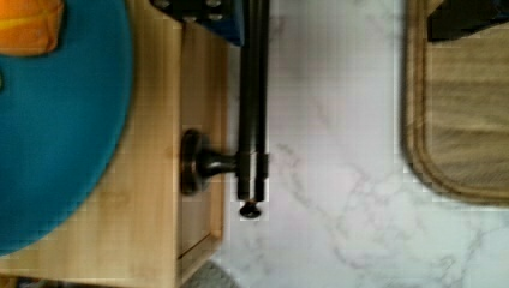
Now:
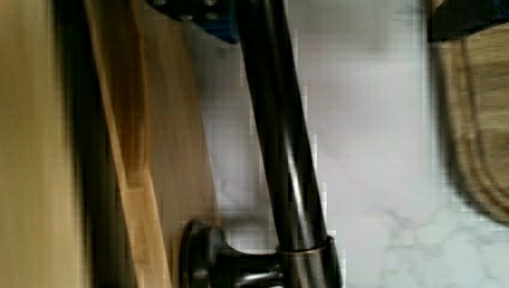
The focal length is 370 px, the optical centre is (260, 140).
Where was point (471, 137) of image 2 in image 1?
[419, 126]
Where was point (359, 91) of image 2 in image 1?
[353, 84]
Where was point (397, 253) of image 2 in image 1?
[358, 197]
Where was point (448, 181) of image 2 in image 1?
[401, 155]
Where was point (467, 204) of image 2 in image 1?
[411, 173]
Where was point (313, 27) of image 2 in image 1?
[331, 36]
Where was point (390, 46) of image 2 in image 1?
[380, 57]
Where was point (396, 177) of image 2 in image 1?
[367, 145]
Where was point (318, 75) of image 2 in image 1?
[328, 68]
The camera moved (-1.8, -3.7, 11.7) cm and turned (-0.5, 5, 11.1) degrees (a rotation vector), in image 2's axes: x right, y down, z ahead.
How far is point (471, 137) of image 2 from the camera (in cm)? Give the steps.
Same point in image 1: (419, 126)
Lens distortion: small
Without the rotation = (419, 126) rotated by (0.5, -5, -11.1) degrees = (377, 97)
Disparity in x = 377 - 471 = -94 px
Pixels from centre = 377 - 260 = 117 px
Depth = (focal length * move right - pixels from centre * move ahead) / disparity = (370 * (-1.8) - 117 * 11.7) / (-94) = (-666 - 1368.9) / (-94) = -2034.9 / (-94) = 21.6 cm
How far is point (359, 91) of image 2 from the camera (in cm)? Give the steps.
Same point in image 1: (353, 84)
Lens distortion: small
Without the rotation = (353, 84) rotated by (0.5, -5, -11.1) degrees = (307, 68)
Disparity in x = 307 - 359 = -52 px
Pixels from centre = 307 - 260 = 47 px
Depth = (focal length * move right - pixels from centre * move ahead) / disparity = (370 * (-1.8) - 47 * 11.7) / (-52) = (-666 - 549.9) / (-52) = -1215.9 / (-52) = 23.4 cm
